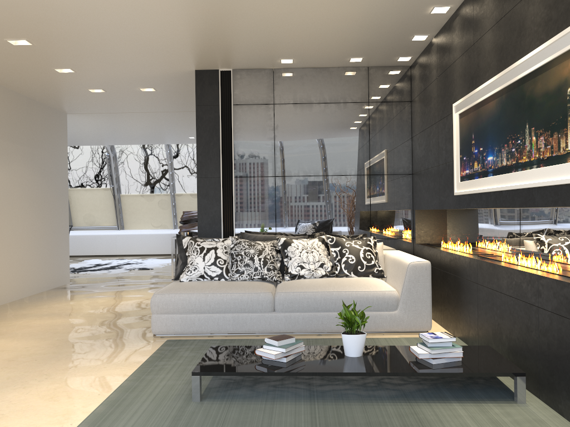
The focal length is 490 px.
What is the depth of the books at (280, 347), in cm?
327.9
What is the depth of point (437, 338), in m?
3.185
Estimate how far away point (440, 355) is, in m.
3.130
